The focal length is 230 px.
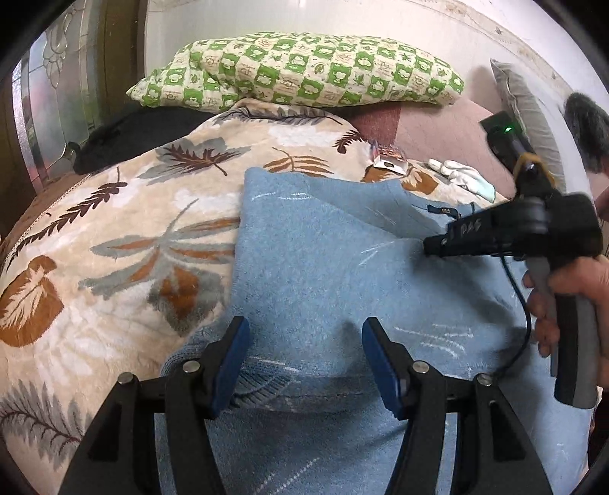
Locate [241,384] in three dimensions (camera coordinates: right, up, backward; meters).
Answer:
(-0.033, -0.066, -0.110)

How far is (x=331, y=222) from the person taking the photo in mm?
190

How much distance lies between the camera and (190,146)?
0.31 metres

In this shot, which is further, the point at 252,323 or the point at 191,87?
the point at 191,87

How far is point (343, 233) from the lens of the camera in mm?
186

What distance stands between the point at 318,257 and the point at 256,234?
49 millimetres

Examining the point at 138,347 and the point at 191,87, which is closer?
the point at 138,347

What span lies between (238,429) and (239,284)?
8.7cm

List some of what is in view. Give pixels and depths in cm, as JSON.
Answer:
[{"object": "small white cloth", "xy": [461, 173], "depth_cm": 40.3}, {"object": "light blue knit sweater", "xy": [327, 274], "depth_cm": 16.0}, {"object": "green checked pillow", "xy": [305, 69], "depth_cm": 30.7}, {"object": "leaf-print blanket", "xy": [126, 236], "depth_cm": 18.6}]

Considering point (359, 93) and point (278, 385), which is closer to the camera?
point (278, 385)

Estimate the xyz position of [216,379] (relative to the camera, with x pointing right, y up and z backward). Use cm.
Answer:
(-3.0, -4.0, -7.0)

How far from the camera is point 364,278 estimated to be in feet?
0.54

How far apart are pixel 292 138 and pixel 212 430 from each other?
0.41 meters

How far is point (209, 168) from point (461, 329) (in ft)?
1.11

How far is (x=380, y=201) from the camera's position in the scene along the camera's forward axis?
0.27 m

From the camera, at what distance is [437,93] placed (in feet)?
1.05

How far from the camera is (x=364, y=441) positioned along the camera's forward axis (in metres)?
0.10

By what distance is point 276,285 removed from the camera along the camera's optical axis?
0.15 m
